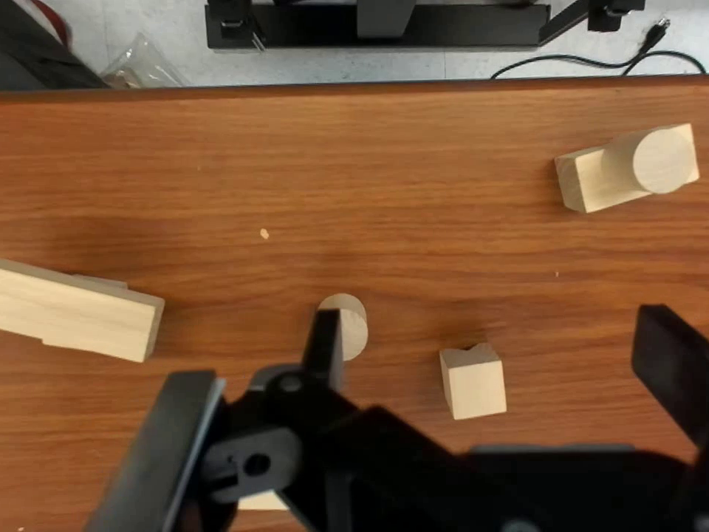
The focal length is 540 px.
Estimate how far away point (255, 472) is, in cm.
10.4
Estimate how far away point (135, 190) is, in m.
0.292
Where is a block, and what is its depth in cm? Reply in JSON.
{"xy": [473, 368], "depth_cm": 30.1}
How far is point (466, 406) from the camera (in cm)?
30.5
